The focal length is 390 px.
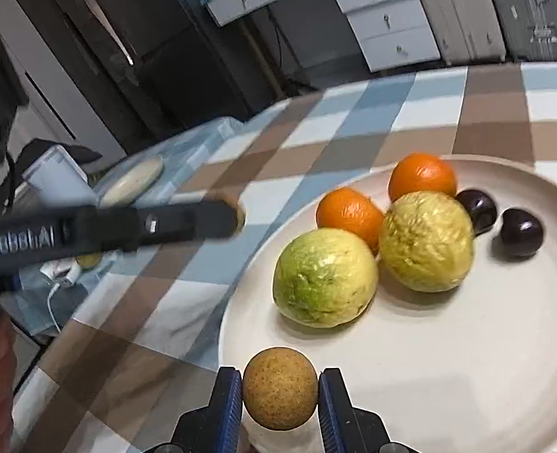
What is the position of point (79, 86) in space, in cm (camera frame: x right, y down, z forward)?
(-150.7, -113.6, 253.4)

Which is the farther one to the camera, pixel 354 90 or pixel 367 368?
pixel 354 90

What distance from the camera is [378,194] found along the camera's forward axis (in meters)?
0.236

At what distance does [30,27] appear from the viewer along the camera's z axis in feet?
7.248

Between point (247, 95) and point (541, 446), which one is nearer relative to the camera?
point (541, 446)

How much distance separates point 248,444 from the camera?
0.529 ft

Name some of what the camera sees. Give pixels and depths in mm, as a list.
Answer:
- green-yellow guava [324,284]: 165 mm
- yellow guava [426,240]: 154 mm
- smooth speckled tan ball-shaped fruit [280,396]: 108 mm

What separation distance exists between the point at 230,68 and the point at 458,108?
184.6cm

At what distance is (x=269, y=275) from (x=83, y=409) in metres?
0.177

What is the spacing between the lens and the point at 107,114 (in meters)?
2.666

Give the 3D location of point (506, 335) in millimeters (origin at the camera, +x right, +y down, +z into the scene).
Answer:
(100, 44, 140)

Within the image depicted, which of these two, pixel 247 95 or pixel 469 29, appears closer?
pixel 469 29

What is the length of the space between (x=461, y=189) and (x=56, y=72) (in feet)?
10.500

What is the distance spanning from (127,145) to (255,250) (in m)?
2.917

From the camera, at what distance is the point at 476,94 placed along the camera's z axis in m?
0.329

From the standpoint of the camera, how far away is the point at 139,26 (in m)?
1.921

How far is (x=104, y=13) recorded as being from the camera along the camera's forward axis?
1934mm

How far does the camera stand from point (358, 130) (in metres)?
0.368
